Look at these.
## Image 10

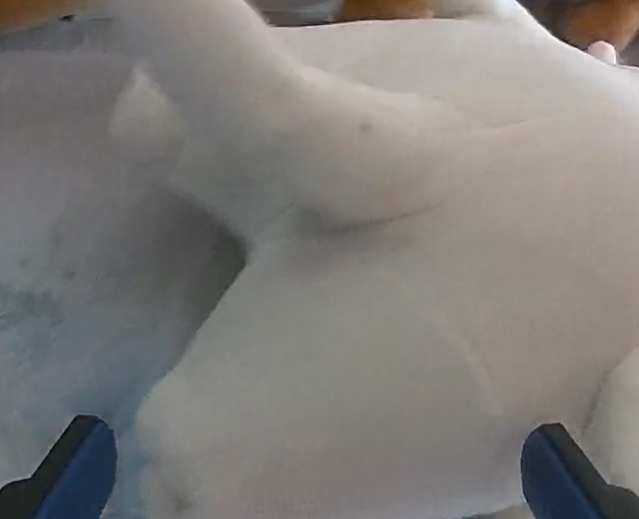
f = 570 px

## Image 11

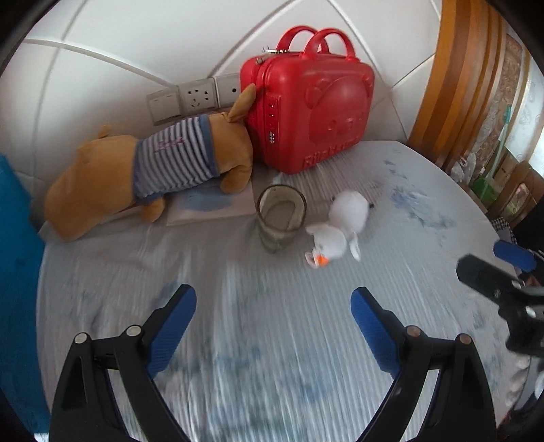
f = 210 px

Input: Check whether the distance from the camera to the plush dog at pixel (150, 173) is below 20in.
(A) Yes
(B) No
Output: (A) Yes
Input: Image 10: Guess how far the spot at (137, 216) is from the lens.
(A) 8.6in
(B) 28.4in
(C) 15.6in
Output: (A) 8.6in
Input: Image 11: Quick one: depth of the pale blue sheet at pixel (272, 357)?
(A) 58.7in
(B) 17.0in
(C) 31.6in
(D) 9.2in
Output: (D) 9.2in
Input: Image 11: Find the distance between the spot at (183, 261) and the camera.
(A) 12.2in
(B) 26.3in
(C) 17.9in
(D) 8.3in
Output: (A) 12.2in
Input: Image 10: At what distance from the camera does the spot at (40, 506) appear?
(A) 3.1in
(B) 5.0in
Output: (A) 3.1in
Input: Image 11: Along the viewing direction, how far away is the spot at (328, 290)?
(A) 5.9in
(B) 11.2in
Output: (B) 11.2in
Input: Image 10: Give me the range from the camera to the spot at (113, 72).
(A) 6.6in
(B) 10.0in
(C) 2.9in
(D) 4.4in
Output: (B) 10.0in
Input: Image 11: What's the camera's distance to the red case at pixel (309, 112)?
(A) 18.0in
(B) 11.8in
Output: (B) 11.8in
